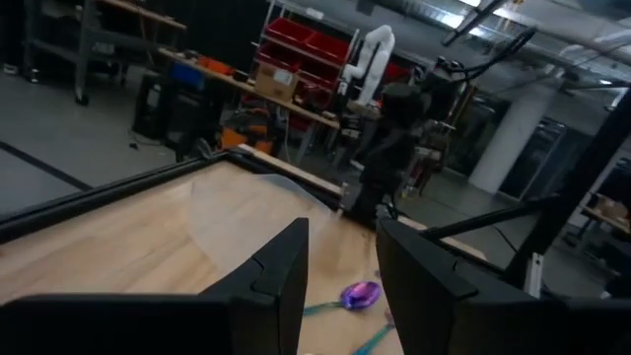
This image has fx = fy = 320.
Which side of the fingers is the purple spoon bowl at (360, 294) on, and how far over in cm? Answer in JSON. Use signs: + is left.
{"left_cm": -5.0}

Suppose you drive the end effector forward by 51 centimetres. Would you still come up short of the purple spoon bowl at (360, 294)? Answer in JSON.
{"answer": false}

In the image, to point at the purple spoon bowl at (360, 294), up or down for the end effector? Answer in JSON.
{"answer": "down"}

